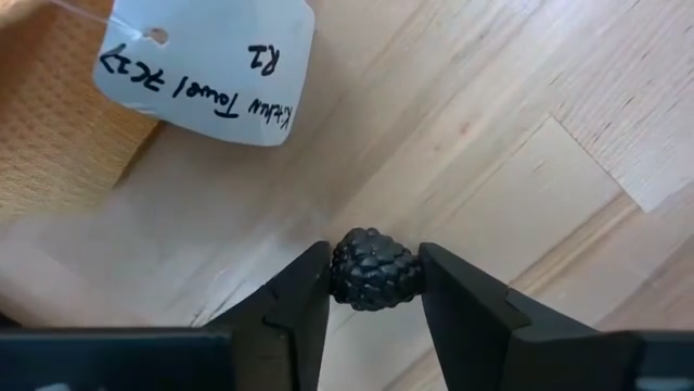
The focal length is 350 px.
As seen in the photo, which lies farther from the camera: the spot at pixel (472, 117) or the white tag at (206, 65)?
The spot at pixel (472, 117).

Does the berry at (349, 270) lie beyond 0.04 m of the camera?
Yes.

